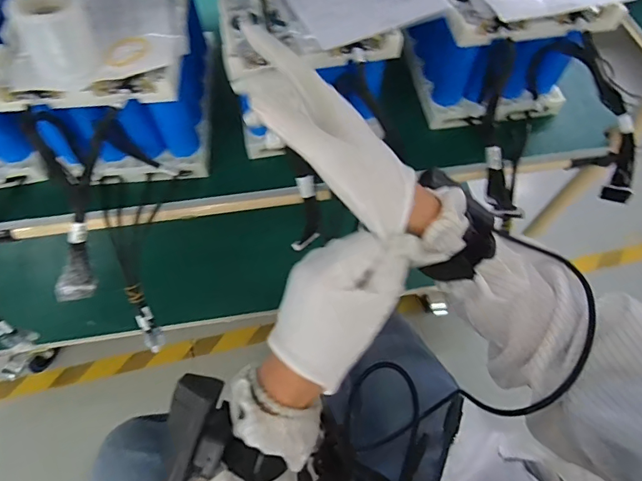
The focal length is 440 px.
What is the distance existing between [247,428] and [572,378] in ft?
0.78

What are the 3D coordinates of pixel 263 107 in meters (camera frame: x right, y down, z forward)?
(-0.035, -0.082, 0.259)

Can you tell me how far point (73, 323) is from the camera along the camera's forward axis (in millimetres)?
1007

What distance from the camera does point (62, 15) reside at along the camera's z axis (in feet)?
1.21

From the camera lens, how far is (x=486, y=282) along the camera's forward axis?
33.0 cm

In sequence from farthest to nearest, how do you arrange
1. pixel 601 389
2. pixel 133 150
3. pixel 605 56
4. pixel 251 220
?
pixel 605 56
pixel 251 220
pixel 133 150
pixel 601 389

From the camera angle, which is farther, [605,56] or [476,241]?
[605,56]

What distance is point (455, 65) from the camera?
20.17 inches

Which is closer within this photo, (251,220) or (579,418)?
(579,418)

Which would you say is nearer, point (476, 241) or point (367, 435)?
point (476, 241)

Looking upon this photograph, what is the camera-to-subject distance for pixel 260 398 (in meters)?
0.32

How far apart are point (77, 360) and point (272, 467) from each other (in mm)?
980

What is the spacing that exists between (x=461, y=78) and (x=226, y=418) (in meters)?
0.45

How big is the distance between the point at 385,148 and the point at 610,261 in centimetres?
118.0

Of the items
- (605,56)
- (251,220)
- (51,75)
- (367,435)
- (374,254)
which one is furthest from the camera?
(605,56)

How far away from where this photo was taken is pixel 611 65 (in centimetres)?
139.8

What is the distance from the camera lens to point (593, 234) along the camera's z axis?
55.66 inches

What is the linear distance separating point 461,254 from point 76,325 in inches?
37.74

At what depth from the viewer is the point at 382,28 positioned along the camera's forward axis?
41.7 cm

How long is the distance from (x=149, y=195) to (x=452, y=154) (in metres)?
0.40

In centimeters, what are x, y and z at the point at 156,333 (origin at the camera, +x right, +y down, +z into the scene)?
(-21.2, 11.5, 58.7)

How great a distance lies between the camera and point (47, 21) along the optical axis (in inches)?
14.33

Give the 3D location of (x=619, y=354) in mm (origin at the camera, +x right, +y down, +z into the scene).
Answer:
(217, 80, 335)
